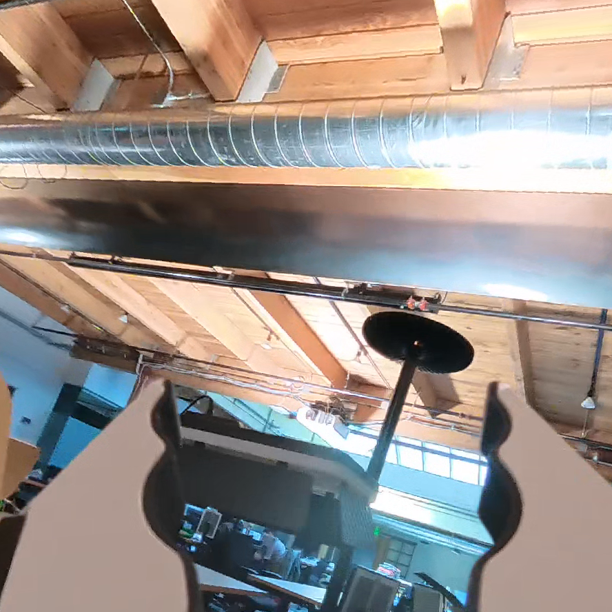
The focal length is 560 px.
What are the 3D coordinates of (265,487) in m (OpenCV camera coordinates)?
(-0.048, 0.220, 0.640)

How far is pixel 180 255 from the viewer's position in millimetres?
3407

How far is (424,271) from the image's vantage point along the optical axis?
2.633m

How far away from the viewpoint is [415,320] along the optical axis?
1856mm

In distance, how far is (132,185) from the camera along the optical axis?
3.836 metres

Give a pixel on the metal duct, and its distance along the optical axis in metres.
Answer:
[315,134], 2.501 metres

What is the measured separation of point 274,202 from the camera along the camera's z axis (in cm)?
324.5

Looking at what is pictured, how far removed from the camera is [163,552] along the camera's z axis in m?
0.077

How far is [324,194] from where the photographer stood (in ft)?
10.246

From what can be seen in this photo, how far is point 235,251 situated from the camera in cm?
319.3
